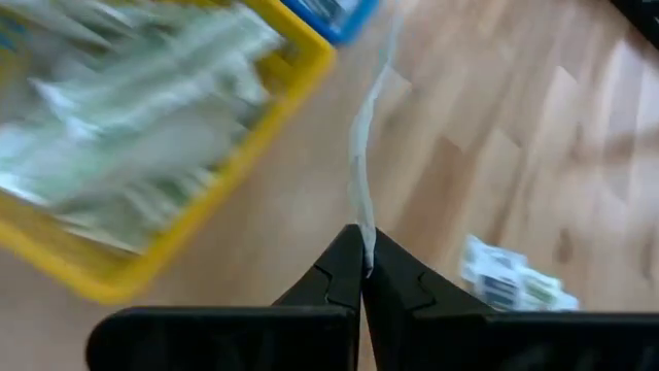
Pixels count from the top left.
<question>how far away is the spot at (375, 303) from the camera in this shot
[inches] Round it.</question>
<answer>3 inches</answer>
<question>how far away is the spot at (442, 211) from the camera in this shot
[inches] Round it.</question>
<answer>10 inches</answer>
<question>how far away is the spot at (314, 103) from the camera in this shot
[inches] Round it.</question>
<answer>9 inches</answer>
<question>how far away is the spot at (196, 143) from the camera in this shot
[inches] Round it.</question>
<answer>6 inches</answer>
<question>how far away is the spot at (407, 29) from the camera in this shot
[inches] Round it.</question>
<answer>11 inches</answer>
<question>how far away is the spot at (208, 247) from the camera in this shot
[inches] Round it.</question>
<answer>7 inches</answer>
